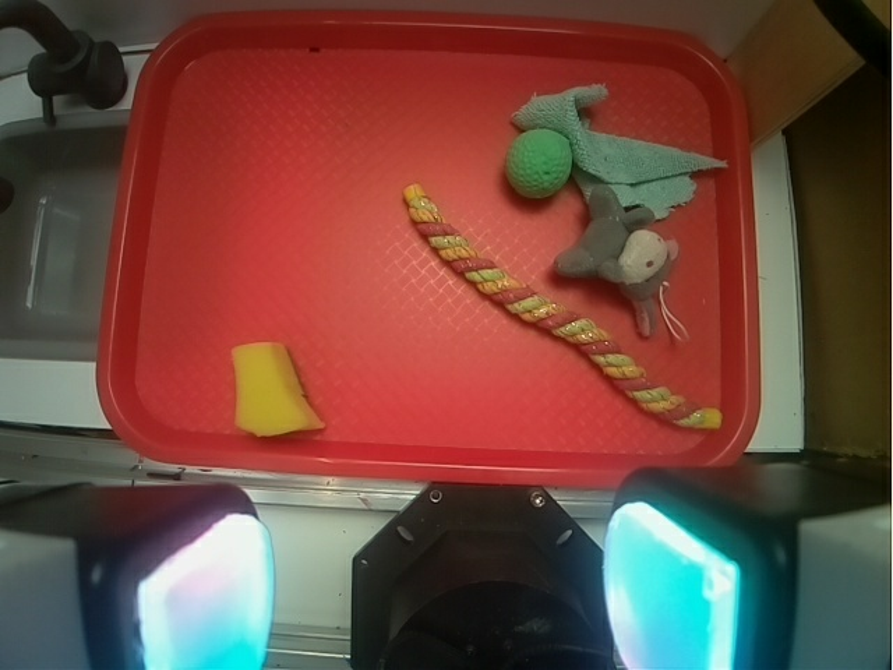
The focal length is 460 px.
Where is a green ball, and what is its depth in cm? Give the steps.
Location: (539, 162)
Endpoints: (538, 129), (538, 198)
Span in pixels = 198 - 129 = 69 px
Actual span: about 3.9 cm
Distance from the camera = focal length * actual span / span in pixels = 460 * 3.9 / 69 = 26.0 cm
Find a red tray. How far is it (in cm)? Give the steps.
Location: (278, 169)
Endpoints: (114, 231), (755, 263)
Span in pixels = sqrt((755 - 114)^2 + (263 - 231)^2) = 642 px
Actual span: about 41.7 cm
Distance from the camera = focal length * actual span / span in pixels = 460 * 41.7 / 642 = 29.9 cm
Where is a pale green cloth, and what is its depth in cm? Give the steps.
Location: (614, 145)
Endpoints: (535, 97), (693, 197)
Span in pixels = sqrt((693 - 535)^2 + (197 - 97)^2) = 187 px
Actual span: about 12.2 cm
Distance from the camera = focal length * actual span / span in pixels = 460 * 12.2 / 187 = 30.0 cm
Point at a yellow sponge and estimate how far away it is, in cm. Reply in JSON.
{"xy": [272, 394], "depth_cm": 26.0}
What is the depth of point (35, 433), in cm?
30.4
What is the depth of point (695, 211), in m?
0.294
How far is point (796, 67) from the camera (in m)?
0.241
